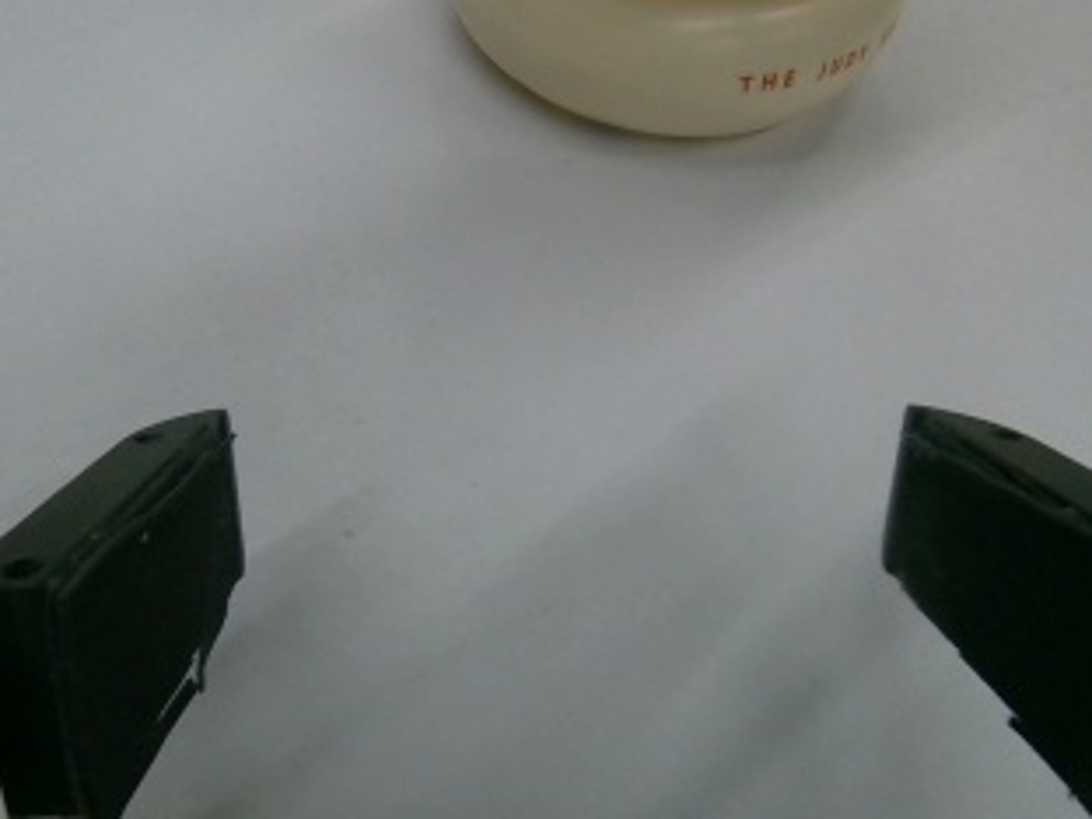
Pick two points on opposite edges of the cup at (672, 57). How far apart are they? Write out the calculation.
True span: about 7.9 cm
Edges: (488, 57), (873, 57)
Span in pixels = 873 - 488 = 385 px
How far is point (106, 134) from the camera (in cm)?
16.2
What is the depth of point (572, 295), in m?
0.146
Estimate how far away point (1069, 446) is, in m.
0.135
